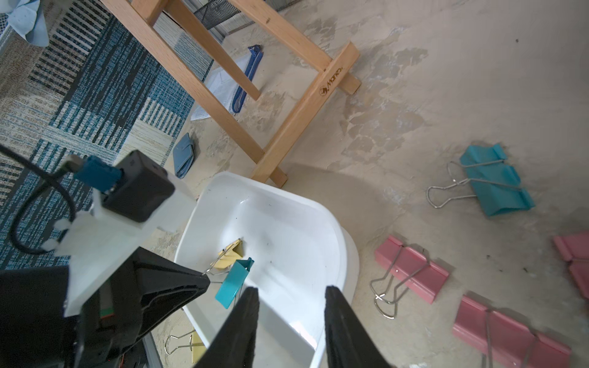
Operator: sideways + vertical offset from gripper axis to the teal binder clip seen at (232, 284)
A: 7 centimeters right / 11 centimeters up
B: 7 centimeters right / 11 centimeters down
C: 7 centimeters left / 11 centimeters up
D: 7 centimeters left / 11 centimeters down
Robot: D
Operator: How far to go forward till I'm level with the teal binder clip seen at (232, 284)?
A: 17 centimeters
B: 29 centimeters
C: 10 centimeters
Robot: C
